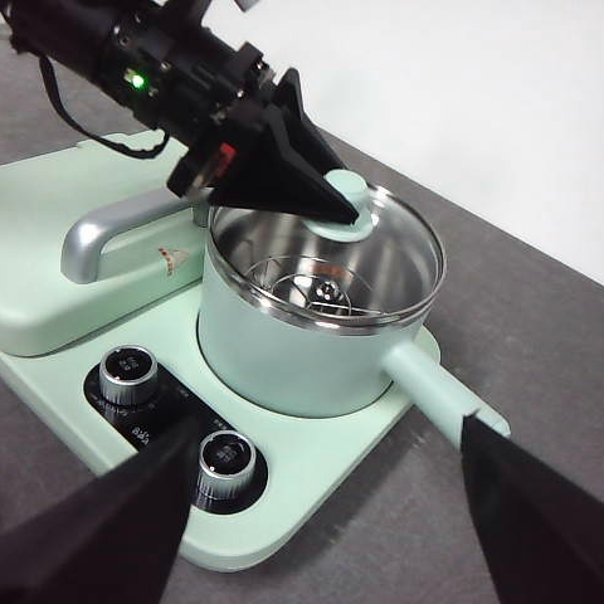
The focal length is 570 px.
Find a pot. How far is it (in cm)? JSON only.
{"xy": [292, 332], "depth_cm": 32.6}
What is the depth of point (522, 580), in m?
0.092
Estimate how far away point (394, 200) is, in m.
0.412
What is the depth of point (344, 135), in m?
0.847
